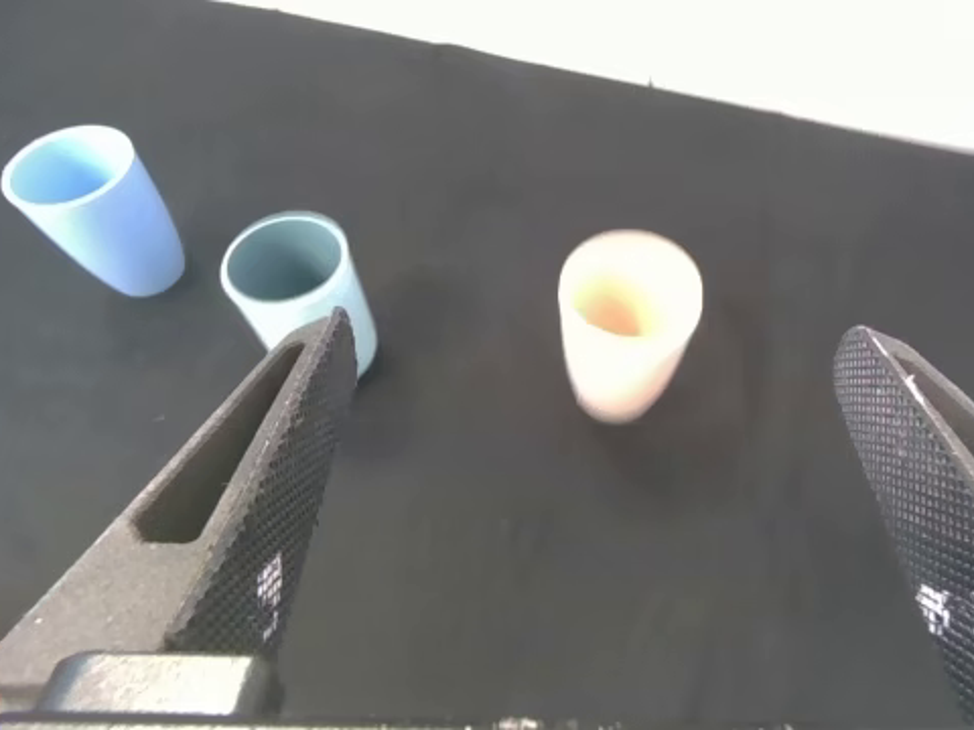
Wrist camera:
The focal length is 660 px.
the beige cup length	12.2 cm
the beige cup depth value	40.2 cm
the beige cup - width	7.1 cm
